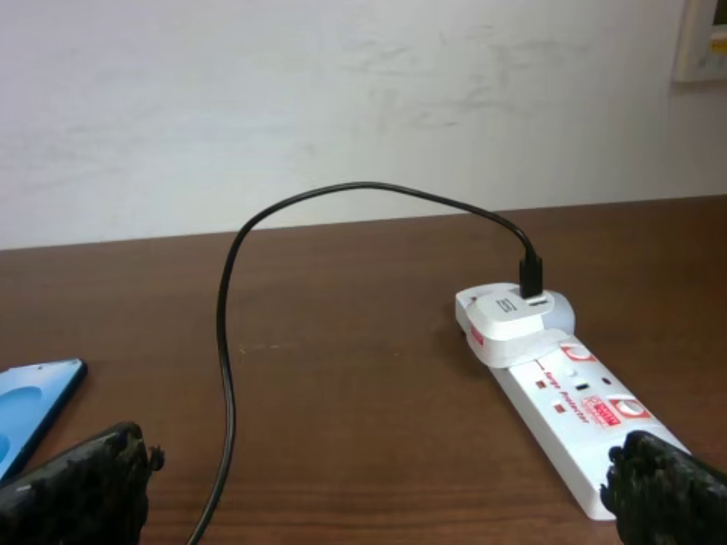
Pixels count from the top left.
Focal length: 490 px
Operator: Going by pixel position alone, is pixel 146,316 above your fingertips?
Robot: yes
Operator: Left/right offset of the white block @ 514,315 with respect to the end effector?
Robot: 3.2 inches to the right
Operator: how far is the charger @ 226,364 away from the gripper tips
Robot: 12.6 inches
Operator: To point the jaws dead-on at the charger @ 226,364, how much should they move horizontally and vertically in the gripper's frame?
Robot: 5.1 inches to the left and 6.1 inches down
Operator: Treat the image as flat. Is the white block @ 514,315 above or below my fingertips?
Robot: above
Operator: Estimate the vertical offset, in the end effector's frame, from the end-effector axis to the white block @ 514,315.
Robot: 3.4 inches down
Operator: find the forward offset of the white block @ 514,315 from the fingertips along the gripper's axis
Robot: 8.2 inches
